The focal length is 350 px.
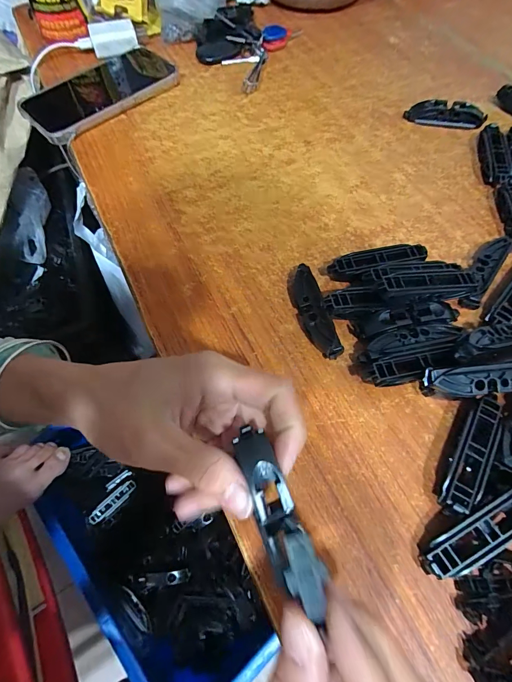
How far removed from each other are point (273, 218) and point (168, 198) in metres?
0.101

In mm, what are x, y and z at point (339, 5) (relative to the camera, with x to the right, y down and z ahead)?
(112, -453, 476)

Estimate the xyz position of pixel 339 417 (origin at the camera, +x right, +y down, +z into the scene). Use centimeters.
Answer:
(5.7, 5.2, 24.0)

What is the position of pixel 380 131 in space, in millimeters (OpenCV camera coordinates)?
(132, -223, 375)

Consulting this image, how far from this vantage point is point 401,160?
35.5cm

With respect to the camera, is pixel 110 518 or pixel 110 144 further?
pixel 110 518

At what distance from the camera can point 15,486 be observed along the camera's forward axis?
0.396 metres

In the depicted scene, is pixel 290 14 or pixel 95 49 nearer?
pixel 95 49

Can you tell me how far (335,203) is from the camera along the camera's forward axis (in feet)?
1.078

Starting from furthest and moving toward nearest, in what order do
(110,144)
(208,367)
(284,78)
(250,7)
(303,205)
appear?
(250,7) → (284,78) → (110,144) → (303,205) → (208,367)

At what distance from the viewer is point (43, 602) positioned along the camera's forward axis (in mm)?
437

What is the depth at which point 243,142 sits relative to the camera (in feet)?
1.208

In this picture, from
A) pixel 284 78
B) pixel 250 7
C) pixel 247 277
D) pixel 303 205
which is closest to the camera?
pixel 247 277

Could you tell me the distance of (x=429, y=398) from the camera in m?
0.245

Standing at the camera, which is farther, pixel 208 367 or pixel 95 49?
pixel 95 49

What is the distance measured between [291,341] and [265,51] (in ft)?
1.285

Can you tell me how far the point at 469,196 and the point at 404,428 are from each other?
0.783 ft

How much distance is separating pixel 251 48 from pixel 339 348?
41.3 cm

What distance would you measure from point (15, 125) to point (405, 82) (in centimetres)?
57.8

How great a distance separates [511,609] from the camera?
7.23 inches

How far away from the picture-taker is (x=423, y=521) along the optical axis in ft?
0.691

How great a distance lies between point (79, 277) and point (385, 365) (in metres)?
0.673

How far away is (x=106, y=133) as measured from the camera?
1.227 ft
